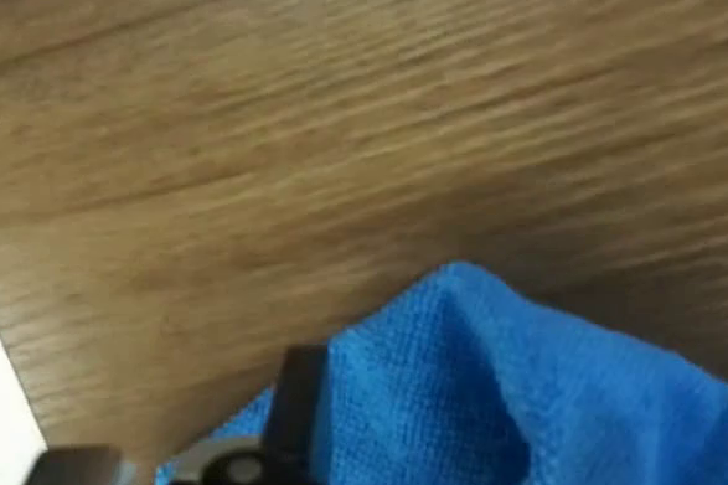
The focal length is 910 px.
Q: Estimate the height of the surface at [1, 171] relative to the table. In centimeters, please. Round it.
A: Relative to the table, the height of the surface at [1, 171] is 0 cm.
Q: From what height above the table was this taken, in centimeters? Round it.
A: The lens's height over the table is 21 cm.
